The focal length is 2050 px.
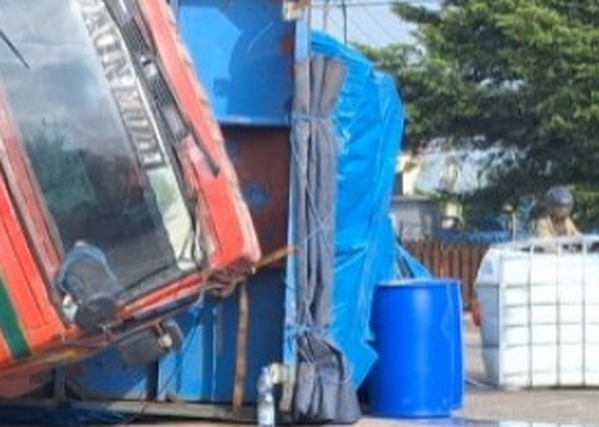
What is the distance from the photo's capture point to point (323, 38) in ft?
37.2

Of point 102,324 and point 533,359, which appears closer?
point 102,324

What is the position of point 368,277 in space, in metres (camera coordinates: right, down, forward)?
(0.39, 0.36, 11.68)

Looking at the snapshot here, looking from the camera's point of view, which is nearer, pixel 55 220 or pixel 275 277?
pixel 55 220

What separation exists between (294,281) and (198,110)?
176 cm

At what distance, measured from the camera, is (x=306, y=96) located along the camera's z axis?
11099mm

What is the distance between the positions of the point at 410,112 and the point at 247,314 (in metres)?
26.5

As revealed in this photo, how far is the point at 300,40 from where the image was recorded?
36.4ft

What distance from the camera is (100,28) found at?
945 cm

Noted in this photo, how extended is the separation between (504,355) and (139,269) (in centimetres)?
548

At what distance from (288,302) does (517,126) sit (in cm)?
2603

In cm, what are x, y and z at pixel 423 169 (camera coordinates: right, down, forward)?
(315, -112, 5216)

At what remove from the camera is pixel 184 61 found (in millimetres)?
9630

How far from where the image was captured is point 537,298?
14428 mm

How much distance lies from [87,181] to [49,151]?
22 centimetres

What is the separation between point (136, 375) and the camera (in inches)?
454

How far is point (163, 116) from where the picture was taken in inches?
373

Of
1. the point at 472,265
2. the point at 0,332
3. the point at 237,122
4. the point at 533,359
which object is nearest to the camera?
the point at 0,332

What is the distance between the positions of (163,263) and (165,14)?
118 cm

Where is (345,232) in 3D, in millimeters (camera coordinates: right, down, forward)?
(257, 104, 11536)

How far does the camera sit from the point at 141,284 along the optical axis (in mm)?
9402

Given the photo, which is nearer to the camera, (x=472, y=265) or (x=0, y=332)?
(x=0, y=332)

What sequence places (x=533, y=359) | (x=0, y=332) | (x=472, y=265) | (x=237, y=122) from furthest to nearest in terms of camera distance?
(x=472, y=265) > (x=533, y=359) > (x=237, y=122) > (x=0, y=332)
